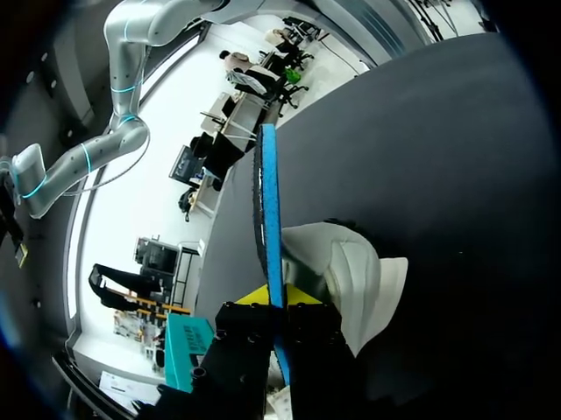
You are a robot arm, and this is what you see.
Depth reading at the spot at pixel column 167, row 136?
2.56 metres

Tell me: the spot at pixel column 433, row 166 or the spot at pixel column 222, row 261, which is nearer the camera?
The spot at pixel column 433, row 166

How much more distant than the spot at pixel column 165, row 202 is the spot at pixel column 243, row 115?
0.89 metres

